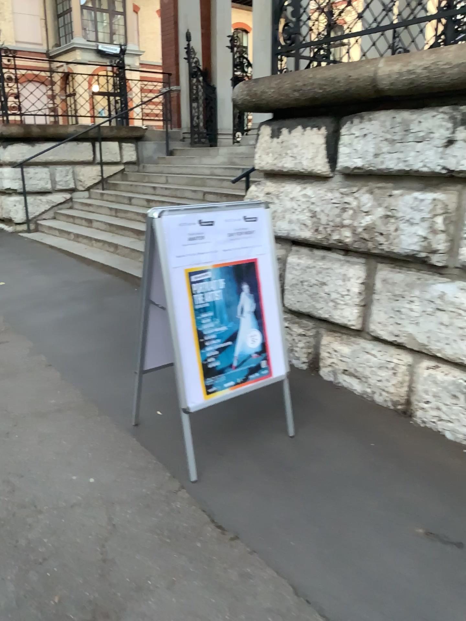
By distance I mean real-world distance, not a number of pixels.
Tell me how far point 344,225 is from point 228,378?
1.22 metres

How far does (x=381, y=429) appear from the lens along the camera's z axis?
2689mm

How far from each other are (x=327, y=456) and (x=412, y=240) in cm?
118

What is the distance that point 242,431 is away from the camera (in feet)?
8.70

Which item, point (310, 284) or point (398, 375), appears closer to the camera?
point (398, 375)

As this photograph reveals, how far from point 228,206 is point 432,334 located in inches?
48.6

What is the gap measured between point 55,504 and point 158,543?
1.58 ft

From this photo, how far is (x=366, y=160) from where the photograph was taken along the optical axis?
283 centimetres

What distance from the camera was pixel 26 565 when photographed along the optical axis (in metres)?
1.81

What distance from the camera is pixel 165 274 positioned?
215 centimetres

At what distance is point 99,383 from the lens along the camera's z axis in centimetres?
316

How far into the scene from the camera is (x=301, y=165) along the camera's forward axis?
3232 mm

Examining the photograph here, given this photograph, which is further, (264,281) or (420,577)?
(264,281)

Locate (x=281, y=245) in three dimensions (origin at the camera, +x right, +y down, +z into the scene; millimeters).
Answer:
(332, -394, 3465)

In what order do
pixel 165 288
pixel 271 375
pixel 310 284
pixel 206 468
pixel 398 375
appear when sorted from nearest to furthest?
1. pixel 165 288
2. pixel 206 468
3. pixel 271 375
4. pixel 398 375
5. pixel 310 284

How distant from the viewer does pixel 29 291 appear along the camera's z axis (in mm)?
4816

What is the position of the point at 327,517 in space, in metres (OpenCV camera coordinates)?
(0.38, 0.85, 2.07)

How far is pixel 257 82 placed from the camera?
11.0ft

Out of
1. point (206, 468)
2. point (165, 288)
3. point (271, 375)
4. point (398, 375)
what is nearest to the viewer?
point (165, 288)

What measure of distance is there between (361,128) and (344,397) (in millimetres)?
1533

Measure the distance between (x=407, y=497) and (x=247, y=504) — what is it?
26.8 inches

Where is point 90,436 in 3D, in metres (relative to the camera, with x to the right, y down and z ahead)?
(-0.71, 0.67, 2.58)
